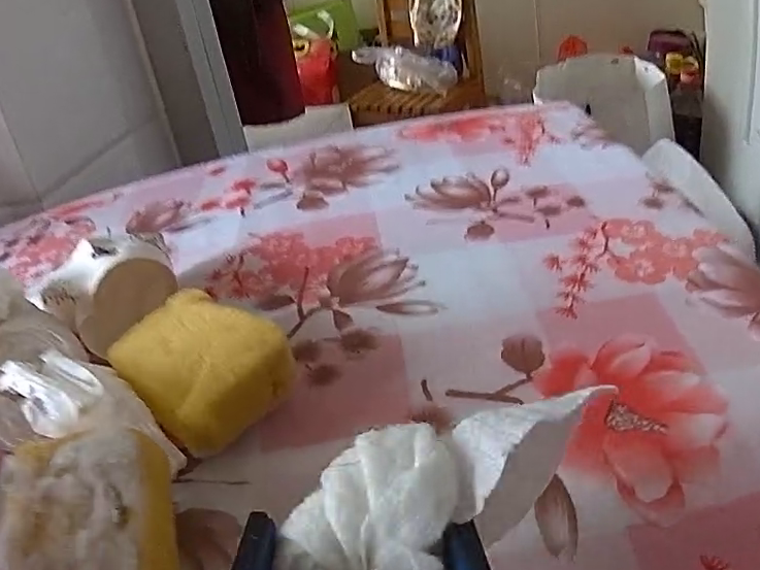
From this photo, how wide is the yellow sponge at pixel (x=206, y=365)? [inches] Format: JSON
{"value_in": 2.1}
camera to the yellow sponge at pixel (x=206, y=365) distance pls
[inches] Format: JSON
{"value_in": 8.6}
